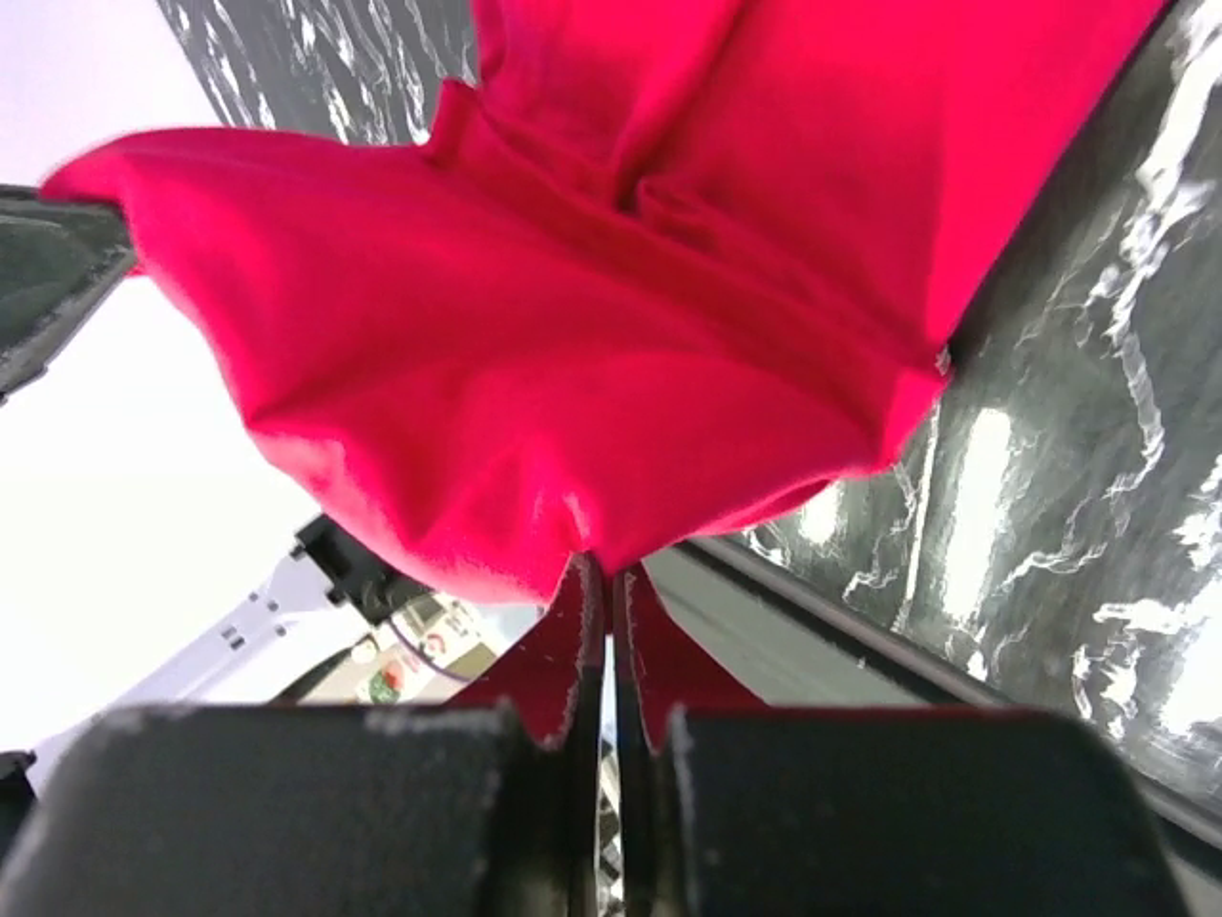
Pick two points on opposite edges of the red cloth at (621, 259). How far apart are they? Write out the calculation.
Real size ≈ 20.7 cm
Edges: (234, 398), (1104, 87)
Size in pixels = √((1104 - 234)² + (398 - 87)²) = 924 px
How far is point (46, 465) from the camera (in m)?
0.634
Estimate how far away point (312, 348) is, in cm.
18.5
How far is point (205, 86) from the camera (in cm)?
55.5
